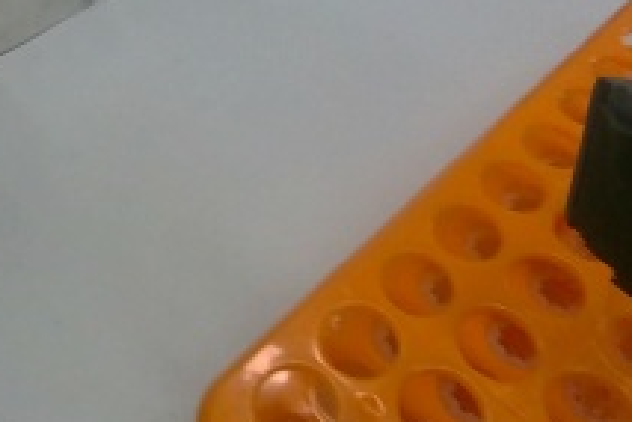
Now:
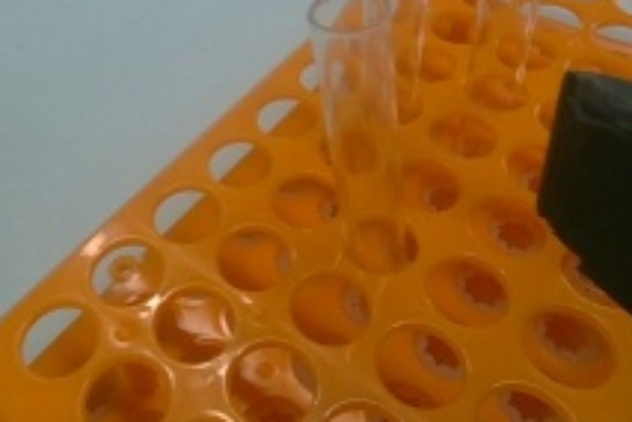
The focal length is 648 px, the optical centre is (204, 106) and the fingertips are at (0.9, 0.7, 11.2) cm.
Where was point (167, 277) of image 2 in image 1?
[404, 354]
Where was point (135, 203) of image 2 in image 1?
[358, 263]
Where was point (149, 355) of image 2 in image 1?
out of view
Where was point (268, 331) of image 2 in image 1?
out of view
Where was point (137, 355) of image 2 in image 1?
out of view
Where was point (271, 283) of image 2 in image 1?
[519, 376]
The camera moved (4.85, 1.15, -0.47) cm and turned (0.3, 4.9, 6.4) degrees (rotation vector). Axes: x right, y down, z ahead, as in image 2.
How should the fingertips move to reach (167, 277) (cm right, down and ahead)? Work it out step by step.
Same point in image 1: (404, 354)
Lens distortion: small
Without the rotation = (404, 354) rotated by (-0.3, -4.9, -6.4) degrees = (371, 332)
Disparity in x = 371 - 167 = 204 px
Pixels from centre = 371 - 204 = 167 px
Depth = (focal length * move right - pixels from centre * move ahead) / disparity = (648 * 4.85 - 167 * (-0.47)) / 204 = (3142.8 - (-78.49)) / 204 = 3221.29 / 204 = 15.8 cm
Right of the camera = (x - centre x) * depth / focal length = (167 - 204) * 15.8 / 648 = -0.9 cm
Down from the camera = (y - centre y) * depth / focal length = (277 - 106) * 15.8 / 648 = 4.2 cm
From the fingertips = (right, down, depth) - fingertips = (-0.9, 4.2, 15.8) - (0.9, 0.7, 11.2) = (-1.8, 3.5, 4.6) cm
Would closing now pinch that exact spot? no
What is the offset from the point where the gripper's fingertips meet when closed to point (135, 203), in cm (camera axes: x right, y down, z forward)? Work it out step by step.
Same point in image 1: (358, 263)
Lens distortion: small
Without the rotation = (358, 263) rotated by (-0.3, -4.9, -6.4) degrees = (317, 249)
Disparity in x = 317 - 135 = 182 px
Pixels from centre = 317 - 204 = 113 px
Depth = (focal length * move right - pixels from centre * move ahead) / disparity = (648 * 4.85 - 113 * (-0.47)) / 182 = (3142.8 - (-53.11)) / 182 = 3195.91 / 182 = 17.6 cm
Right of the camera = (x - centre x) * depth / focal length = (135 - 204) * 17.6 / 648 = -1.9 cm
Down from the camera = (y - centre y) * depth / focal length = (203 - 106) * 17.6 / 648 = 2.6 cm
From the fingertips = (right, down, depth) - fingertips = (-1.9, 2.6, 17.6) - (0.9, 0.7, 11.2) = (-2.8, 1.9, 6.4) cm
Would closing now pinch that exact spot? no
